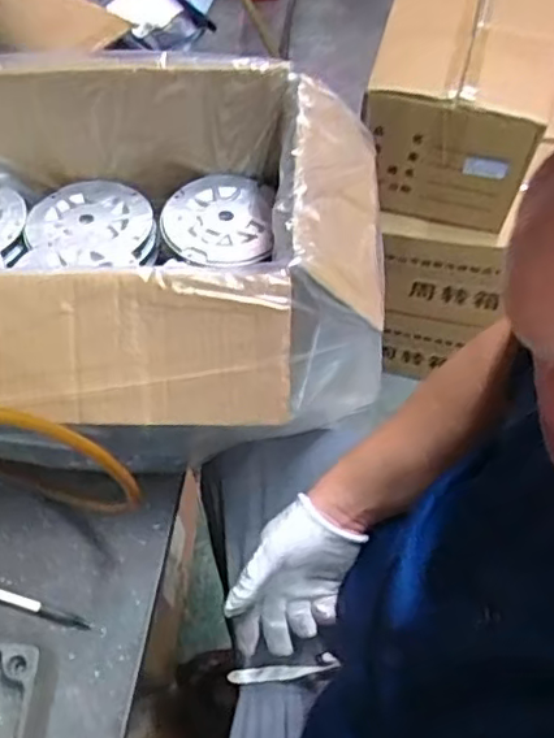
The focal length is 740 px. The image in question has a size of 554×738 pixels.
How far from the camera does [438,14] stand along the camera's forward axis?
43.06 inches

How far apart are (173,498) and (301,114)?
0.381m

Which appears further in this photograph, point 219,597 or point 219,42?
point 219,597

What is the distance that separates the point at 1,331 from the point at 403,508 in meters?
0.364

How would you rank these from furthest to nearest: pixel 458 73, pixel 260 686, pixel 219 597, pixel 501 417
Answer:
pixel 219 597, pixel 458 73, pixel 260 686, pixel 501 417

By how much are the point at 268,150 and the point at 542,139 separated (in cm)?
44.9

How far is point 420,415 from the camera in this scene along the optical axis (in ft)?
1.888

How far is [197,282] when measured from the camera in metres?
0.585

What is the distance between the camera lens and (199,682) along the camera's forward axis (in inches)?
44.81

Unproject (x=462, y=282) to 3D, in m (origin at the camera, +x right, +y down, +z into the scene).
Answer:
(0.307, -0.142, 1.257)

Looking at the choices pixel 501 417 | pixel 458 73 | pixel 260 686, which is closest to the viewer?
pixel 501 417

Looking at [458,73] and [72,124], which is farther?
[458,73]

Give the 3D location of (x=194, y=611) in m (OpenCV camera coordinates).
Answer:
(-0.151, 0.445, 1.319)

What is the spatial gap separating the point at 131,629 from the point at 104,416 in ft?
0.669

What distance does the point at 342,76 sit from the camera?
203.4 cm

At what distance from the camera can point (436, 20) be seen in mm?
1091

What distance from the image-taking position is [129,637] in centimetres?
65.1

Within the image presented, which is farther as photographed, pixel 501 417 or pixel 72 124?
pixel 72 124

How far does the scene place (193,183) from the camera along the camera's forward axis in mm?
805

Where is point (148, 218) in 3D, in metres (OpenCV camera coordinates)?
(-0.138, -0.161, 0.796)

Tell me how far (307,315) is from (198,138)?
0.299m

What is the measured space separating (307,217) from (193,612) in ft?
3.008

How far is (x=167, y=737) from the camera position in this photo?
103.1cm
